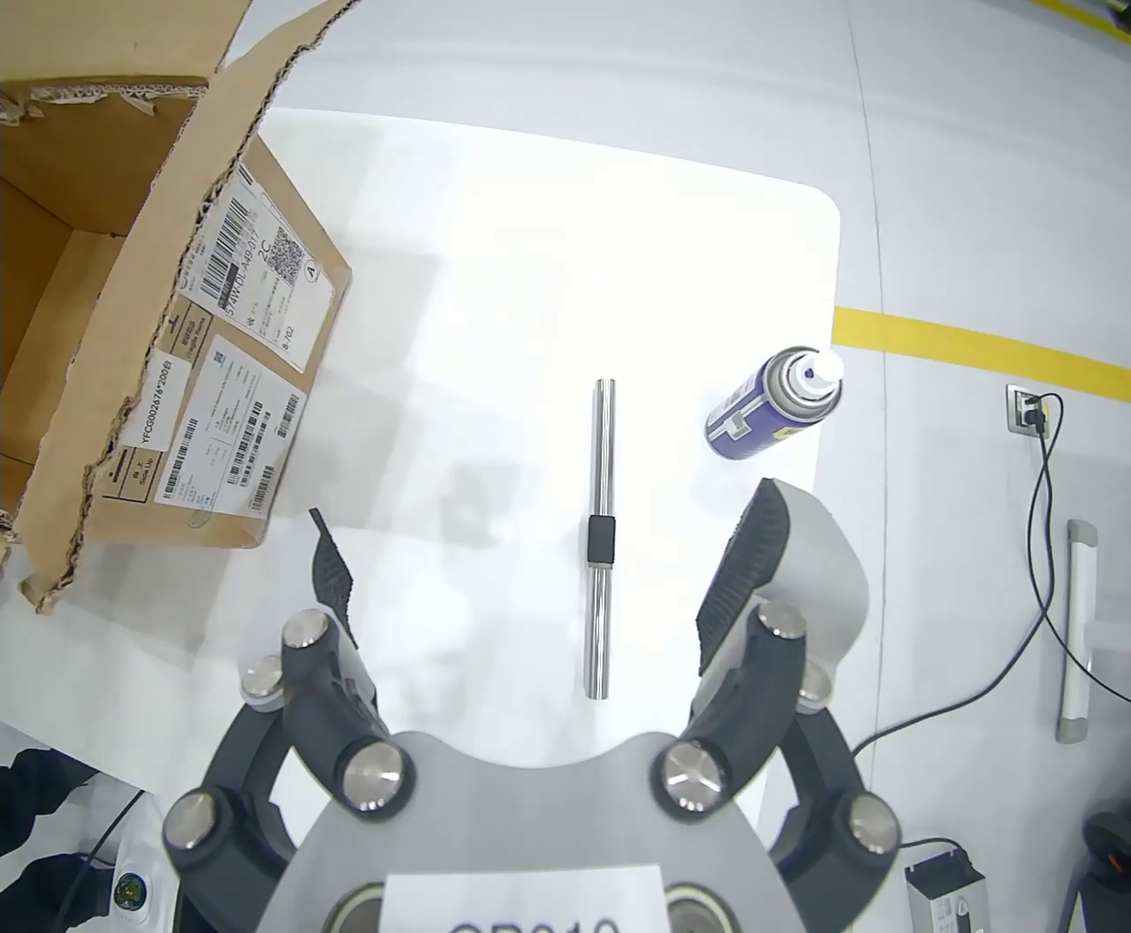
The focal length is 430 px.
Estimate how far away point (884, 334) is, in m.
0.992
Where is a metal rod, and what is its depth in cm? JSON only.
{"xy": [601, 458], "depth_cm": 31.2}
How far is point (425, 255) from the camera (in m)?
0.348
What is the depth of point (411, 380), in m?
0.331
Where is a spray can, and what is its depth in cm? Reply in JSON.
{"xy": [770, 405], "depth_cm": 23.4}
